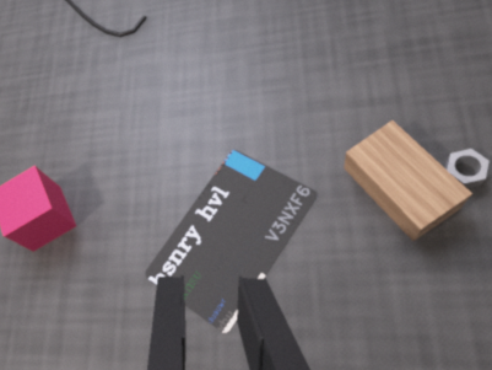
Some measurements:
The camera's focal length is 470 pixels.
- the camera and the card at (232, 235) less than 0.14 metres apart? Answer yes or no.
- no
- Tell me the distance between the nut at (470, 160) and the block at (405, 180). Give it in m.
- 0.038 metres
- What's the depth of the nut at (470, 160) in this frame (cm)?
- 24.5 centimetres
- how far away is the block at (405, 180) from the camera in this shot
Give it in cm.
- 23.1 centimetres
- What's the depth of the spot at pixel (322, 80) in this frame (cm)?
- 28.0 centimetres
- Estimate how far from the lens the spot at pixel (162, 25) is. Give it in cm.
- 31.4 centimetres
